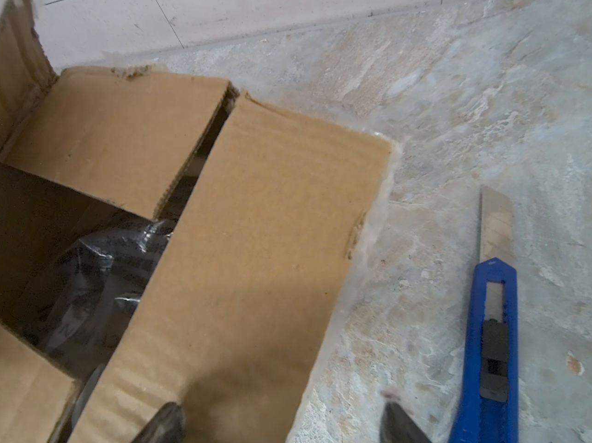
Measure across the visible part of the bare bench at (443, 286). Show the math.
Real size ≈ 35.3 cm
Edge pixels: (443, 8), (443, 442)
Size in pixels = 442 - 8 = 434 px
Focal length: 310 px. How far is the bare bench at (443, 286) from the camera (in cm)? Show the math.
Distance from the camera = focal length × real size / size in pixels = 310 × 35.3 / 434 = 25.2 cm
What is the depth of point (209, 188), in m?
0.116
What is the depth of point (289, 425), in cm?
8.7
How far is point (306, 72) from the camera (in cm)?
33.4
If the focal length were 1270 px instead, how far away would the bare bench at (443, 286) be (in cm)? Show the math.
Distance from the camera = focal length × real size / size in pixels = 1270 × 35.3 / 434 = 103.3 cm
